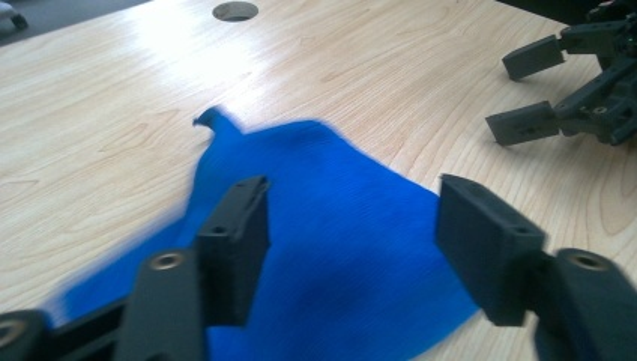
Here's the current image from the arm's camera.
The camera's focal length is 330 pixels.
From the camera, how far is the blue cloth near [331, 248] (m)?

0.166 meters.

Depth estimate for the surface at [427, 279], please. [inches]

6.4 inches.

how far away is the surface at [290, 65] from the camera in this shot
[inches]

11.6 inches.

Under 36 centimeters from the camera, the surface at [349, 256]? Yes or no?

Yes.

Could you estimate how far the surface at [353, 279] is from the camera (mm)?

160 millimeters.

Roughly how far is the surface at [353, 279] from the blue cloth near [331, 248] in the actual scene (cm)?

1.8 centimeters.

